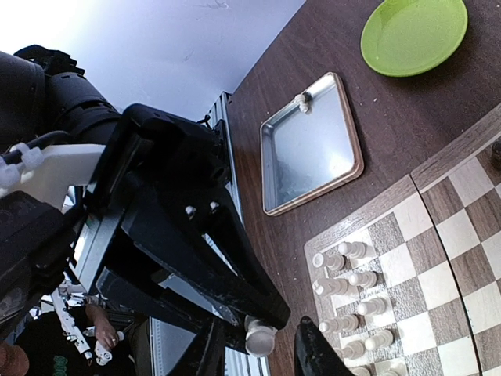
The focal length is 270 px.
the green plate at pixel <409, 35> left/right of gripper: right
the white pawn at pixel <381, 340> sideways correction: 0.099 metres right
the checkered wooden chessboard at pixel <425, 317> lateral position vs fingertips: 0.130 metres right
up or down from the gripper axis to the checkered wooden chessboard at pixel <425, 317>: down
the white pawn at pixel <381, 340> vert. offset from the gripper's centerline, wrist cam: 0.093 metres down
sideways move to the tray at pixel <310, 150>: 0.074 metres right
